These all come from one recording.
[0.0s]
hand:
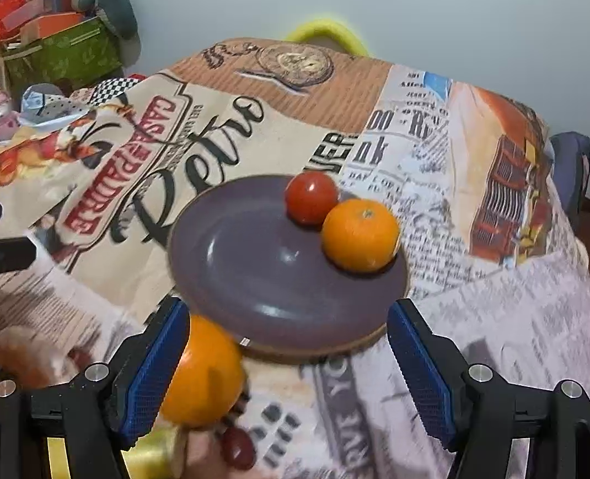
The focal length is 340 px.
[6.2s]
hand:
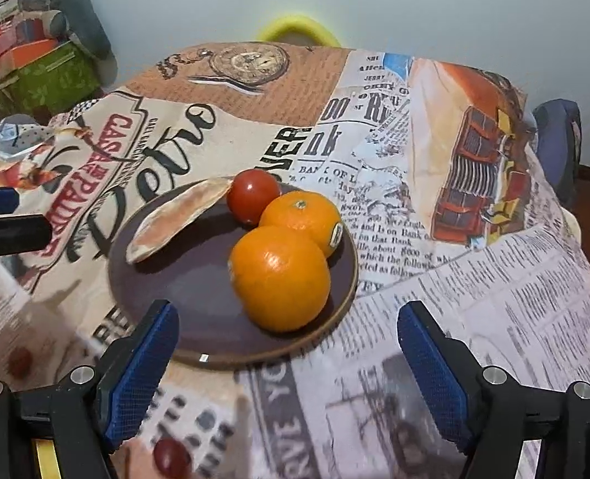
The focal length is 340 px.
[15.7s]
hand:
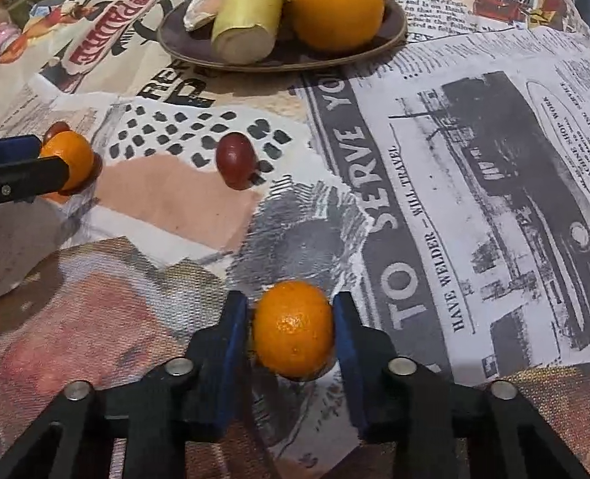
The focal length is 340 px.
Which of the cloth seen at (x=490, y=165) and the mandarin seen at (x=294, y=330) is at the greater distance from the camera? cloth
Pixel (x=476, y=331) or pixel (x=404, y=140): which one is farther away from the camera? pixel (x=404, y=140)
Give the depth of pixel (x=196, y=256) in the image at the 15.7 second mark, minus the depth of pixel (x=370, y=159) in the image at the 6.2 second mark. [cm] -21.0
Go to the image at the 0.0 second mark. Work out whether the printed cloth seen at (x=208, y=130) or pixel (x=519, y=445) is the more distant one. printed cloth seen at (x=208, y=130)
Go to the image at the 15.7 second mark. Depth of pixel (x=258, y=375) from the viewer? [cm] 12.4
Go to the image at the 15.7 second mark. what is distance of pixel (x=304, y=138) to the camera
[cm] 17.3
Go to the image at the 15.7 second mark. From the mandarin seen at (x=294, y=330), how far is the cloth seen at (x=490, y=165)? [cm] 13.2
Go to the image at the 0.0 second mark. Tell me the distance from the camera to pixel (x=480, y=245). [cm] 30.1
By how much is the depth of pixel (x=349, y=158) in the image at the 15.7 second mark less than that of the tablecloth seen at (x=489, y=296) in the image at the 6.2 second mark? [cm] 6.8
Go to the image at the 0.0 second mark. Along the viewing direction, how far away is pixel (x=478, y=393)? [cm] 6.6
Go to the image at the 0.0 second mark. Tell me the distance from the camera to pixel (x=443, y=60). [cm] 106.4
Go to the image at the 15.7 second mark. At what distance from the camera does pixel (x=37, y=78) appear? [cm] 23.7
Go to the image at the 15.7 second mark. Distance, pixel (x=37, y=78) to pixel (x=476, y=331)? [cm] 39.9
